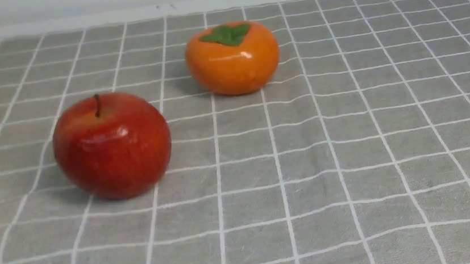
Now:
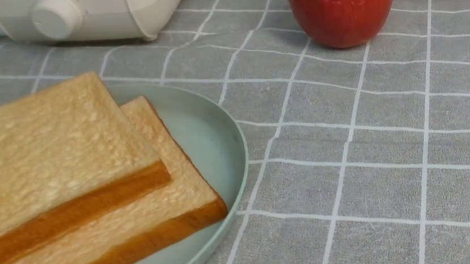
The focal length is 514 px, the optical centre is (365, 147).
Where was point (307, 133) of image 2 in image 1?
out of view
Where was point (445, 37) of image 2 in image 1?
[234, 163]
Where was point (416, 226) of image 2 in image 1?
out of view
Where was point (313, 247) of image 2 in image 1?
out of view
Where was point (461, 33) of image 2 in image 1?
[248, 156]
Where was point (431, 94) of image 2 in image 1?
[226, 231]
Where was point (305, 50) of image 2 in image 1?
[88, 207]
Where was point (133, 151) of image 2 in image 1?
out of view
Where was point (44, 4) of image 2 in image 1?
out of view
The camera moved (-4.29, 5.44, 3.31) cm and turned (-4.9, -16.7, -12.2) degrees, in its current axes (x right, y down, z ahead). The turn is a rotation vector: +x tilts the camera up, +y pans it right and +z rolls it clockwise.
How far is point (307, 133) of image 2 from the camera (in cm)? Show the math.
Match in image 1: out of view, so can't triangulate
Estimated depth ≈ 33.6 cm
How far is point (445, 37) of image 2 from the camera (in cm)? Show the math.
Match in image 1: (234, 163)
Lens distortion: small
Without the rotation = (234, 163) rotated by (4.9, 16.7, 12.2) degrees = (390, 108)
Shift in y = 108 − 37 = 71 px
Pixels from centre = 108 − 147 = -39 px
Depth = (focal length × move down − pixels from centre × move ahead) ÷ shift = (514 × 5.44 − (-39) × 3.31) ÷ 71 = (2796.16 − (-129.09)) ÷ 71 = 2925.25 ÷ 71 = 41.2 cm
